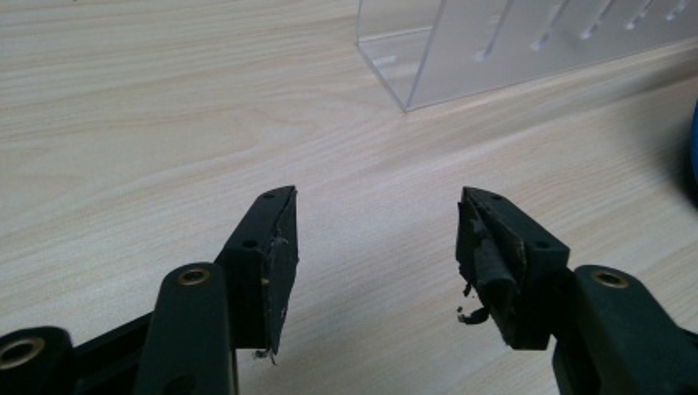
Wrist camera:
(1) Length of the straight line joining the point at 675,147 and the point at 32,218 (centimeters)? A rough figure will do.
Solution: 33 centimeters
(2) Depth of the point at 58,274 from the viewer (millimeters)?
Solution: 132 millimeters
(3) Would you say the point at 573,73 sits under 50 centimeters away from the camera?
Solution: Yep
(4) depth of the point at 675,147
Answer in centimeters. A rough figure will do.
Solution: 21 centimeters
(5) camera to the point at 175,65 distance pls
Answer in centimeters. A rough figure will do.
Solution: 20 centimeters
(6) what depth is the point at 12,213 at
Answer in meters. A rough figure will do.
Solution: 0.14 meters
